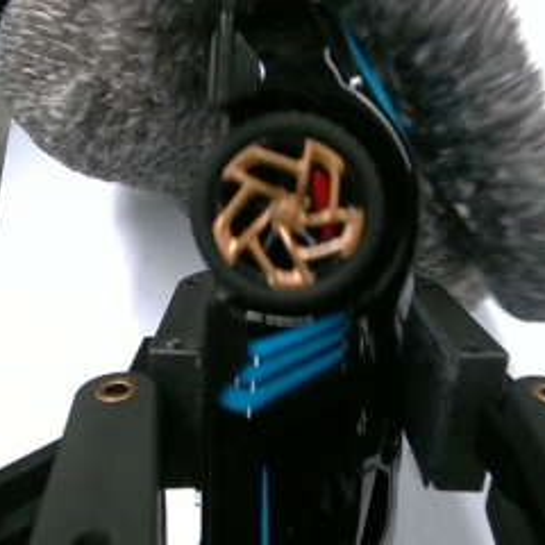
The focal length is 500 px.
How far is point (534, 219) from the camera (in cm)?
9.7
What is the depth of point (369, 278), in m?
0.07
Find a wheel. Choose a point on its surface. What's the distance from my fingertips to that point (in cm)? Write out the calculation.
Where the fingertips would meet: at (295, 301), depth ~ 11.2 cm
Wheel: at (287, 191), depth ~ 6.9 cm
Forward = object depth - fingertip depth = 6.9 - 11.2 = -4.3 cm
Right of the fingertips ~ -0.4 cm
Down from the fingertips ~ -1.8 cm
Total distance = sqrt(forward**2 + right**2 + down**2) = sqrt((-4.3)**2 + (-0.4)**2 + (-1.8)**2) = 4.7 cm
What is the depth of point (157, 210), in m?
0.23
